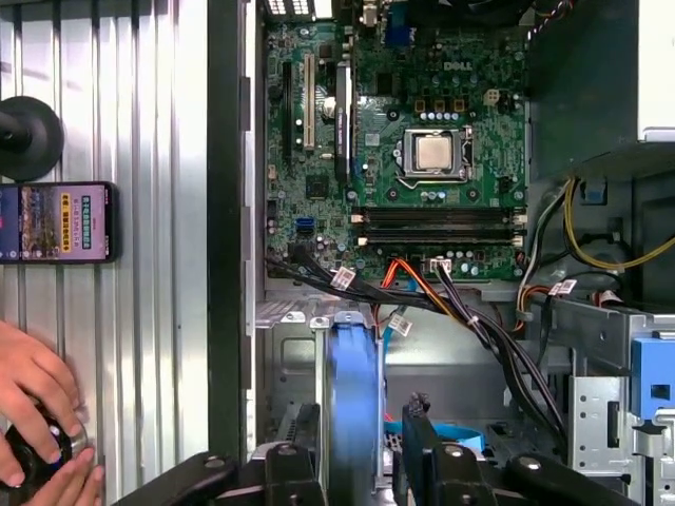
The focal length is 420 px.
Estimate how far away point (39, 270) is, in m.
0.418
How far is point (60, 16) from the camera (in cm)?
41.5
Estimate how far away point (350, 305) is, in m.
0.316
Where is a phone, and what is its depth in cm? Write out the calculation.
Pixel: (53, 221)
Edges: (60, 182), (60, 263)
Size in the image = 263 - 182 = 81 px
True size ~ 7.8 cm
Distance from the camera = focal length * true size / size in the image = 420 * 7.8 / 81 = 40.4 cm
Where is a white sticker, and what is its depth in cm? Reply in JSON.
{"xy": [343, 278], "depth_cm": 32.5}
